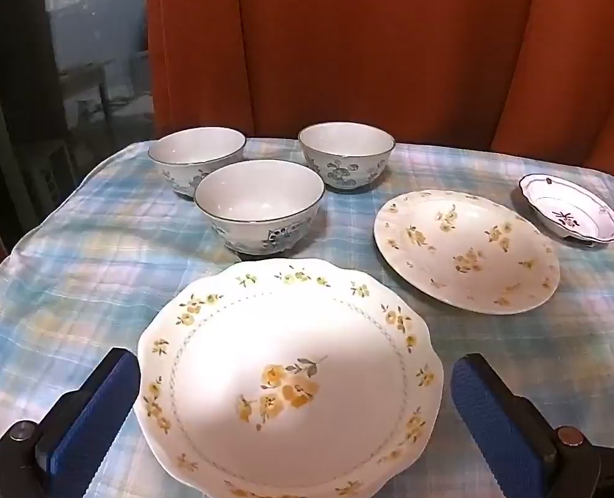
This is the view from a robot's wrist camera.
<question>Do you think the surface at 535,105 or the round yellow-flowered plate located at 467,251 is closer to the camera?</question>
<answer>The round yellow-flowered plate located at 467,251</answer>
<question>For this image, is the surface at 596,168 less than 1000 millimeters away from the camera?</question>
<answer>Yes</answer>
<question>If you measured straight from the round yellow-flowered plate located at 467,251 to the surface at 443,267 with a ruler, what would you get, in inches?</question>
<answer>1.8 inches</answer>
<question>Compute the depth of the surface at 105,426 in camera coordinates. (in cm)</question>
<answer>7.6 centimeters</answer>
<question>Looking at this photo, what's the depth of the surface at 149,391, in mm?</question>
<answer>220 millimeters</answer>
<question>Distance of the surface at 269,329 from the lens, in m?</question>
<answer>0.289 meters</answer>
